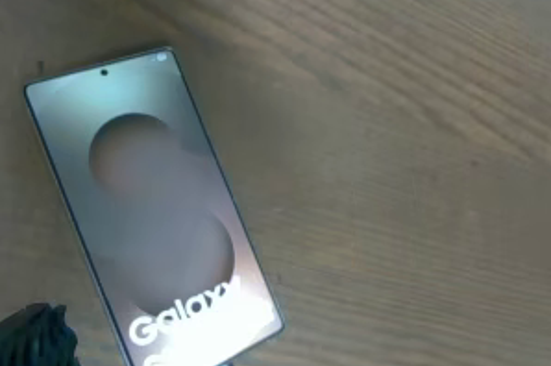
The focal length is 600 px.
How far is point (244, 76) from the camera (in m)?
0.35
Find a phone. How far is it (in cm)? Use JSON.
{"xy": [193, 311], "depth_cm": 29.6}
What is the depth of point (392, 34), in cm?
41.6
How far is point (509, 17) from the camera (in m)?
0.49
